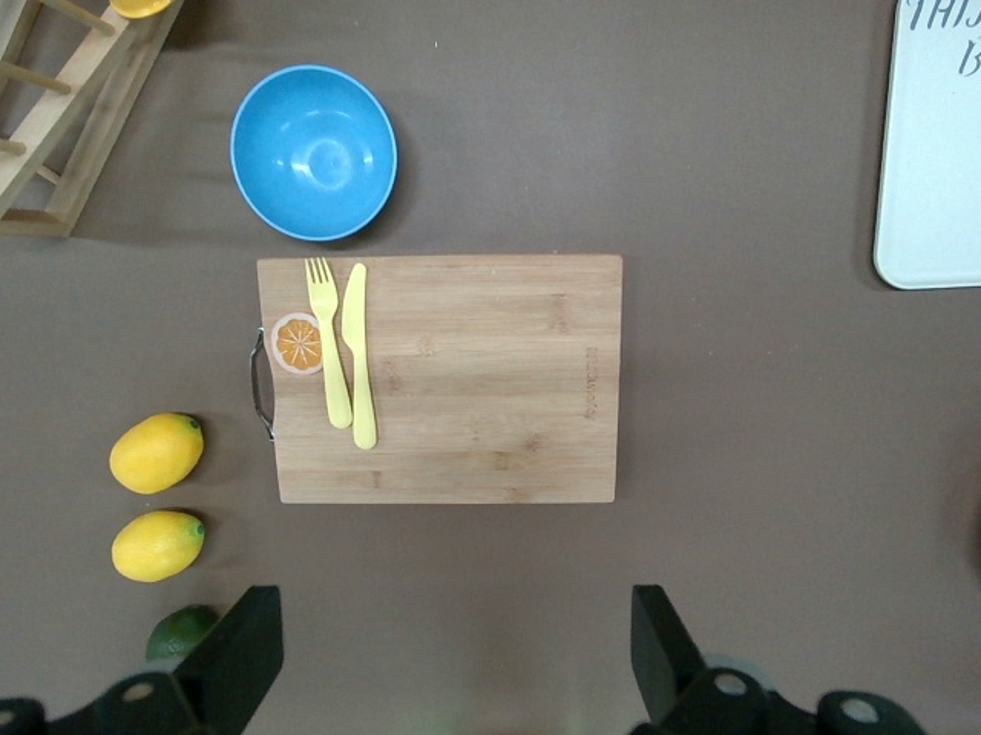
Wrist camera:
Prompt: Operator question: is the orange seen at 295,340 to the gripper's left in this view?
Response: Yes

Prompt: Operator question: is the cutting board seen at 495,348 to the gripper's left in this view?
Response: No

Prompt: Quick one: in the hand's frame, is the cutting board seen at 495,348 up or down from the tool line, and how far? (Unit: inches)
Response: Up: 2.1 inches

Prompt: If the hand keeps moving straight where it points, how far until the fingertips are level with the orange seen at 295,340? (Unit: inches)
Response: Around 15.3 inches

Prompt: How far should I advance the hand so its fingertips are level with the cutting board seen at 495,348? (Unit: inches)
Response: Around 15.3 inches

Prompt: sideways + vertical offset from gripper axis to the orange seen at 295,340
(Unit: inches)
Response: Left: 6.9 inches, then up: 2.3 inches

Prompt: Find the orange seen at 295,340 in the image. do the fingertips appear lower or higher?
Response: Lower

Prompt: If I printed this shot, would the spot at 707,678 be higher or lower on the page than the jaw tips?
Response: Lower

